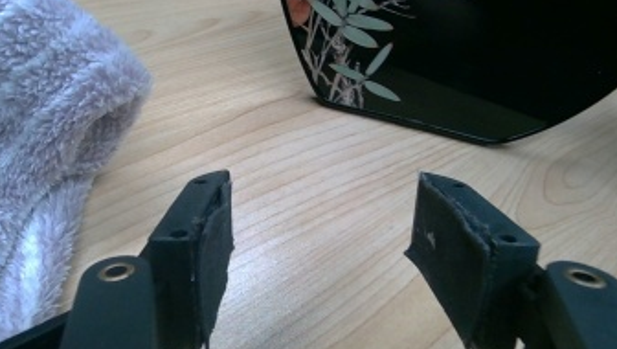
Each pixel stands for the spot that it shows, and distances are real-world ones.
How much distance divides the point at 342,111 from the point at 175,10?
143mm

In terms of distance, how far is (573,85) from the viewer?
0.645 feet

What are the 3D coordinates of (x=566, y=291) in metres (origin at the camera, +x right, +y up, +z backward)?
(0.040, -0.018, -0.063)

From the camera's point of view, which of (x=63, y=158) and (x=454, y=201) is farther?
(x=63, y=158)

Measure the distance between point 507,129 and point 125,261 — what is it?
0.693 feet

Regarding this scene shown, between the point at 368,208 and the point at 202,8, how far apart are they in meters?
0.197

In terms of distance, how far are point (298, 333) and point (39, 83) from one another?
111mm

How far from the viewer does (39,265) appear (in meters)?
0.114

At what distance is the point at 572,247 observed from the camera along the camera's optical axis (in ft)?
0.609

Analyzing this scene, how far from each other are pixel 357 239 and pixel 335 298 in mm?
29

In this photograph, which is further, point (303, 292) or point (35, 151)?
point (303, 292)

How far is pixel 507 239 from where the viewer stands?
73 millimetres

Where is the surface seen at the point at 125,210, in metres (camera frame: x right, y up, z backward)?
(-0.070, -0.014, -0.149)

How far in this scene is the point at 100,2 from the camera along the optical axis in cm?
25.8

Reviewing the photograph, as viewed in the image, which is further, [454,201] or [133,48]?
[133,48]

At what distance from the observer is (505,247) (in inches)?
2.78

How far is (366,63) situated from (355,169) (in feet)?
0.188

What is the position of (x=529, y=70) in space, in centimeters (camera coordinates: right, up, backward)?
(10.6, 5.0, -19.8)

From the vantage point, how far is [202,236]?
74mm

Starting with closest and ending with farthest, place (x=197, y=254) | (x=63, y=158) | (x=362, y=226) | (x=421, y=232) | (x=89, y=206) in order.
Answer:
(x=197, y=254) → (x=421, y=232) → (x=63, y=158) → (x=89, y=206) → (x=362, y=226)

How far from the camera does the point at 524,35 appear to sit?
0.623 feet

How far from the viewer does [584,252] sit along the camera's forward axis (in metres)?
0.185

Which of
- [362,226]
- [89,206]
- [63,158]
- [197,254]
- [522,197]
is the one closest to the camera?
[197,254]
